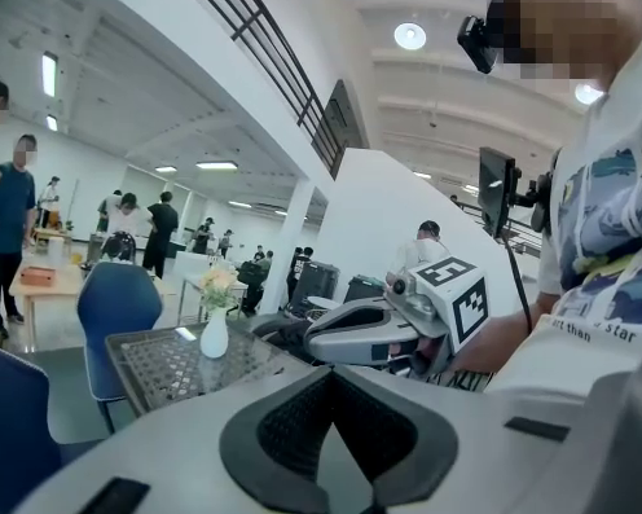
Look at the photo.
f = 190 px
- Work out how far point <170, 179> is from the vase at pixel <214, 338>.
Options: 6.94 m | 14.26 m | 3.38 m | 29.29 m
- 6.94 m
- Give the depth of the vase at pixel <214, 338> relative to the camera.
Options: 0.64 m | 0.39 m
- 0.64 m
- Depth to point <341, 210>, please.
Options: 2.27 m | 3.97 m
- 3.97 m
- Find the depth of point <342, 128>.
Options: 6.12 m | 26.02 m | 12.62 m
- 6.12 m
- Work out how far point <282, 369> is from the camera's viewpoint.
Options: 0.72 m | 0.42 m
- 0.72 m
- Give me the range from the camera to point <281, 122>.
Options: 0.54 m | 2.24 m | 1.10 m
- 2.24 m
